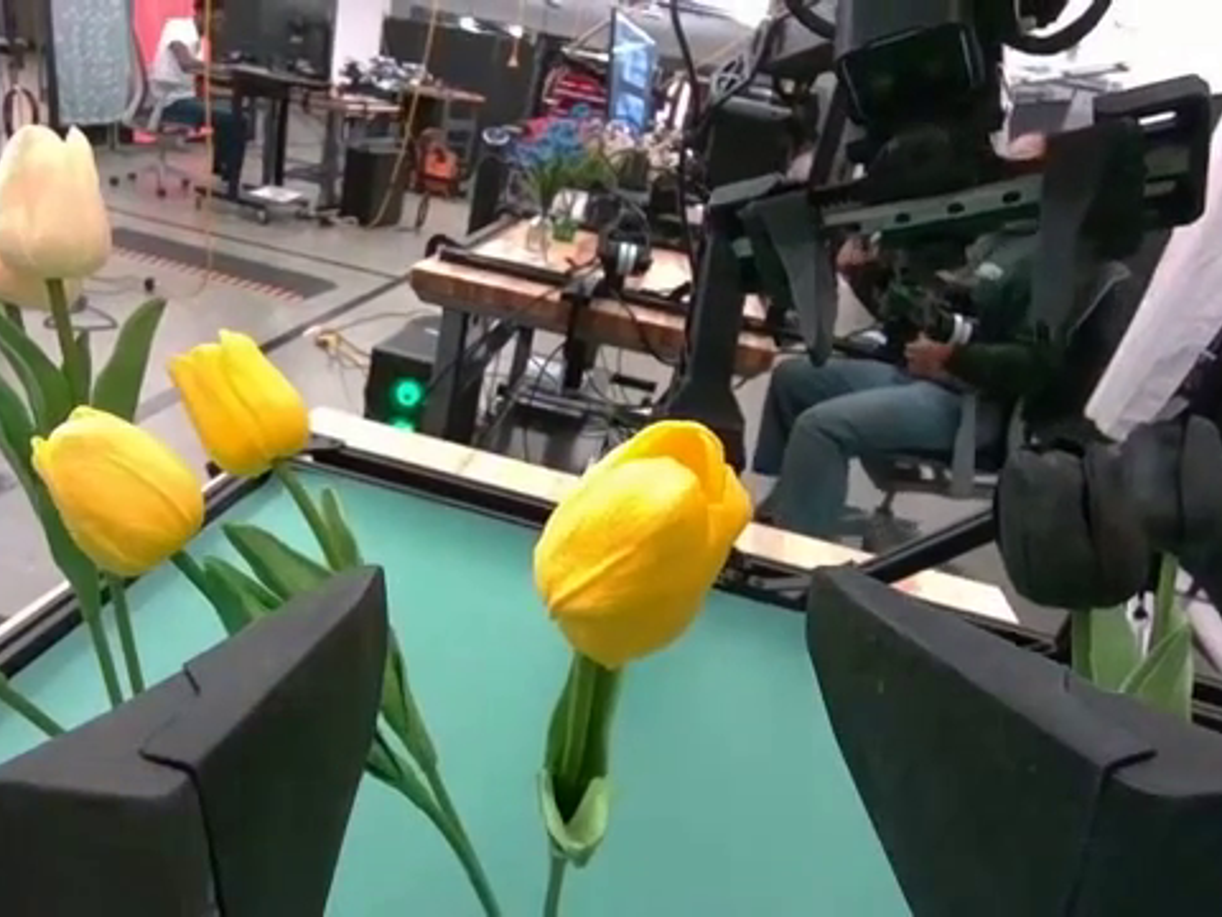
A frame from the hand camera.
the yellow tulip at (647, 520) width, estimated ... 4.1 cm.
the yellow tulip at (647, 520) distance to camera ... 13.9 cm.
